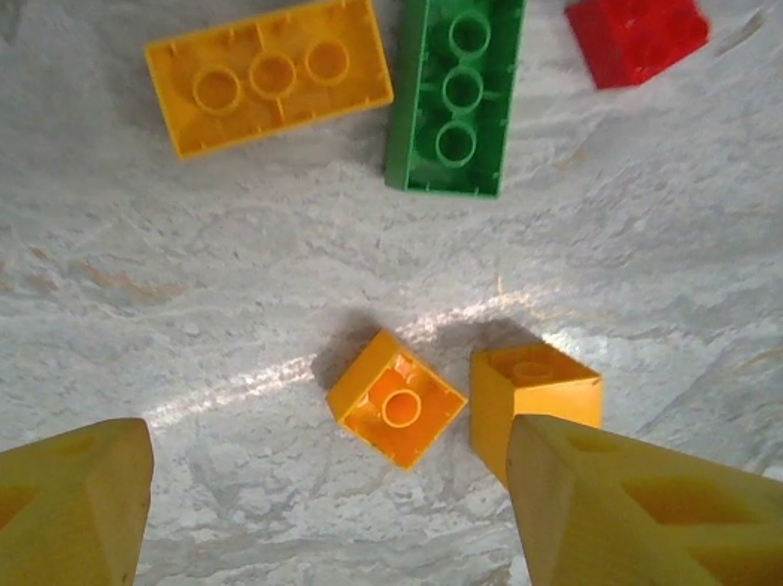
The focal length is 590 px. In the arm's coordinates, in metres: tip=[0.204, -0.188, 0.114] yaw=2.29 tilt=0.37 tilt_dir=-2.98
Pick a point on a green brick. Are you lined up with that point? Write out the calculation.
Green brick: pixel (458, 30)
Spot straight below the gripper: (262, 294)
Error right in the picture ~ 0.059 m
Error up in the picture ~ 0.084 m
Picture right, in the arm's axes = (cos(yaw), sin(yaw)) = (cos(2.29), sin(2.29)) = (-0.659, 0.752)
Picture up, in the arm's axes = (-sin(yaw), cos(yaw)) = (-0.752, -0.659)
Move = error right * picture right + error up * picture up = 0.059 * (-0.659, 0.752) + 0.084 * (-0.752, -0.659) = (-0.102, -0.011) m
Target = tip + move = (0.204, -0.188) + (-0.102, -0.011) = (0.102, -0.199) m
Length of the move = sqrt((-0.102)**2 + (-0.011)**2) = 0.103 m
Lined up (within 0.02 m)? 0.103 >= 0.02, so no
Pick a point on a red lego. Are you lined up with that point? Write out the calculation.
Red lego: pixel (645, 23)
Spot straight below the gripper: (262, 294)
Error right in the picture ~ 0.121 m
Error up in the picture ~ 0.088 m
Picture right, in the arm's axes = (cos(yaw), sin(yaw)) = (cos(2.29), sin(2.29)) = (-0.659, 0.752)
Picture up, in the arm's axes = (-sin(yaw), cos(yaw)) = (-0.752, -0.659)
Move = error right * picture right + error up * picture up = 0.121 * (-0.659, 0.752) + 0.088 * (-0.752, -0.659) = (-0.146, 0.033) m
Target = tip + move = (0.204, -0.188) + (-0.146, 0.033) = (0.058, -0.155) m
Length of the move = sqrt((-0.146)**2 + 0.033**2) = 0.150 m
Lined up (within 0.02 m)? 0.150 >= 0.02, so no
